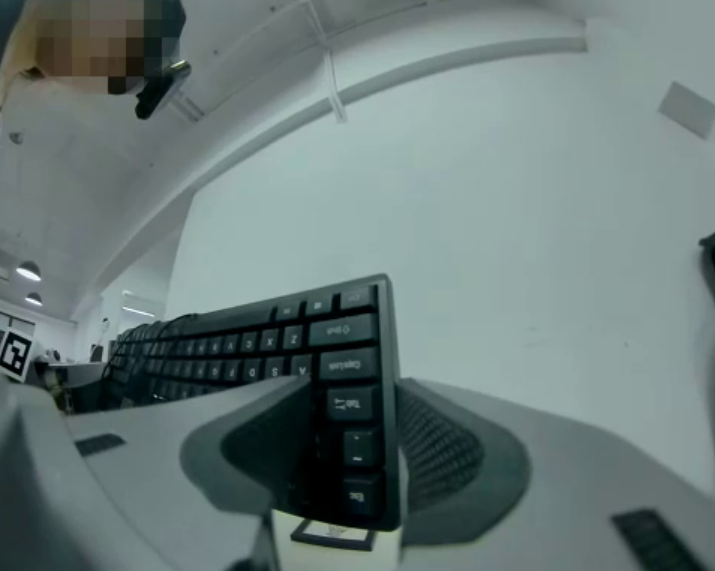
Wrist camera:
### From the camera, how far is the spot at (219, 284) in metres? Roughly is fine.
0.77 m

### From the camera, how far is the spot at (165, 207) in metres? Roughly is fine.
1.21 m

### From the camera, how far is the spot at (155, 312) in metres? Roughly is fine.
3.27 m

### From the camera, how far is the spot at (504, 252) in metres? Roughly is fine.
0.45 m

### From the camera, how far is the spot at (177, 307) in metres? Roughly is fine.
0.85 m

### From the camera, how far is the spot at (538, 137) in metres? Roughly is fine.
0.47 m

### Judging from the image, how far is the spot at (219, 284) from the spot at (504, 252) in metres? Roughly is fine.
0.90 m

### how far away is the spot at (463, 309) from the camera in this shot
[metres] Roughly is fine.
0.45 m

